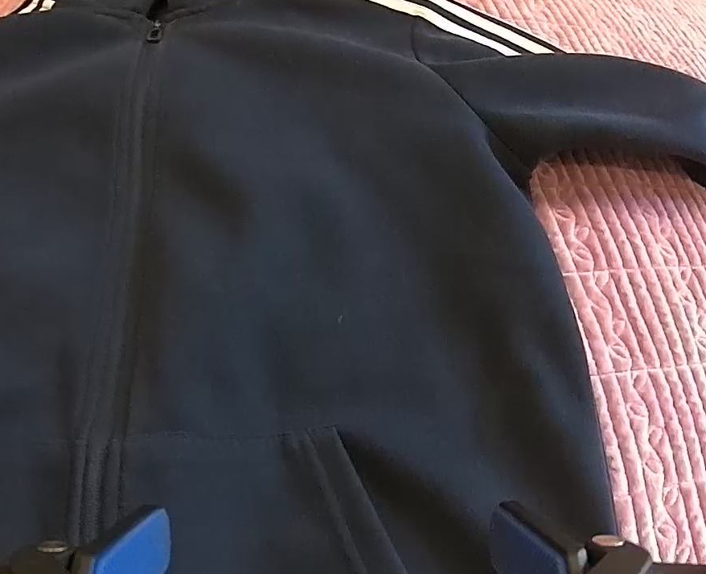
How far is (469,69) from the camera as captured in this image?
378 mm

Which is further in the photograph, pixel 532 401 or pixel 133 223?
pixel 133 223

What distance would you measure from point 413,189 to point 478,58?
15.0 cm

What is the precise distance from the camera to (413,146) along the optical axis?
0.349 metres

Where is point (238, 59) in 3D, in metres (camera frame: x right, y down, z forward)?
(-0.077, -0.160, 0.390)

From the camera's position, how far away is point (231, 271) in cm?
30.4

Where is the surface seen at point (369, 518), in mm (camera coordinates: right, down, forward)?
(8, 99, 243)

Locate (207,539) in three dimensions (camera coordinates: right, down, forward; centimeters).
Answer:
(-6.3, 10.8, 23.6)

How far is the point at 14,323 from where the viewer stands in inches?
11.10

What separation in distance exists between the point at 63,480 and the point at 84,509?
19 millimetres

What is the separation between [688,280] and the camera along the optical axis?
338 millimetres

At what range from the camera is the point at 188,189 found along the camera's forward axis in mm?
328

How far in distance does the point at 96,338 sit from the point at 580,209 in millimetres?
294

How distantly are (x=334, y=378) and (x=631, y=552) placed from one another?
0.680 ft

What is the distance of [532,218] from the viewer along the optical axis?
0.321 metres

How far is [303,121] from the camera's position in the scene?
1.183 ft

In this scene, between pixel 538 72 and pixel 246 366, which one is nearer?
pixel 246 366

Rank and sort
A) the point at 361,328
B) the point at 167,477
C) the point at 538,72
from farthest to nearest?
the point at 538,72
the point at 361,328
the point at 167,477

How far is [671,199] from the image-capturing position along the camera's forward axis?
0.374m

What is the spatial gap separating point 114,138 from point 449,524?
0.293 m

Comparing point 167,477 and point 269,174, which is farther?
point 269,174

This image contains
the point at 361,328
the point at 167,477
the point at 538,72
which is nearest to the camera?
the point at 167,477

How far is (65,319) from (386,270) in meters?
0.171
